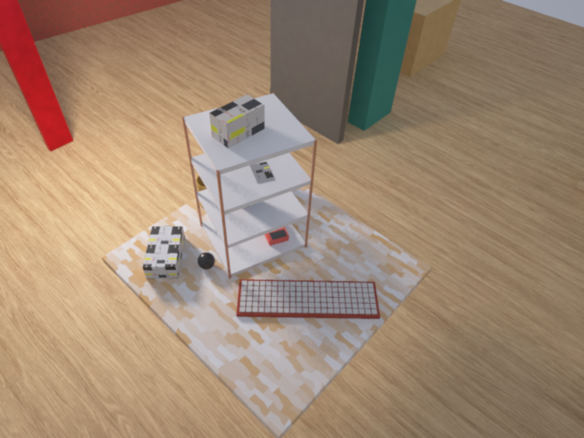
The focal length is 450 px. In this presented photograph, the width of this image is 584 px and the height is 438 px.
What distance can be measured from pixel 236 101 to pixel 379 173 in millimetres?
1812

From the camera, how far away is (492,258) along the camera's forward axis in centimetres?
243.0

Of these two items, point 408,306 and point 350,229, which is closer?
point 350,229

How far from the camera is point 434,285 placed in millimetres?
2302

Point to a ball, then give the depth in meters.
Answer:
(206,260), 1.439 meters

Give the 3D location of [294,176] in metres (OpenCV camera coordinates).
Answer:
(0.008, -0.126, 1.338)

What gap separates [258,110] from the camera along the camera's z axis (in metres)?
1.18

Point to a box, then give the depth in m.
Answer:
(237, 120), 1.147 m

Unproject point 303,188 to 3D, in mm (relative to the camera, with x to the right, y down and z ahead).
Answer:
(44, -117, 1752)

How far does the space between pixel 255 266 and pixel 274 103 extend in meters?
0.53

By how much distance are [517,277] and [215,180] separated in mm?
1789

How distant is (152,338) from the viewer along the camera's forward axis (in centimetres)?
204.9

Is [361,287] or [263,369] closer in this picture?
[263,369]

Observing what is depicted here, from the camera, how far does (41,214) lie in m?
2.53

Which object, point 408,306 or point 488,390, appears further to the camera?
point 408,306

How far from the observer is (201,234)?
5.175ft

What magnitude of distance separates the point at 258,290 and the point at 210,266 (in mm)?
175

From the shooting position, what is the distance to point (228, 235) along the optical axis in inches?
53.82

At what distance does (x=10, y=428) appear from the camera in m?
1.77

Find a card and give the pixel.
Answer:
(262,172)

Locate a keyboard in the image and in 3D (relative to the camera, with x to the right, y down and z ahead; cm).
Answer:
(307, 299), at (4.8, 24.8, 139.5)
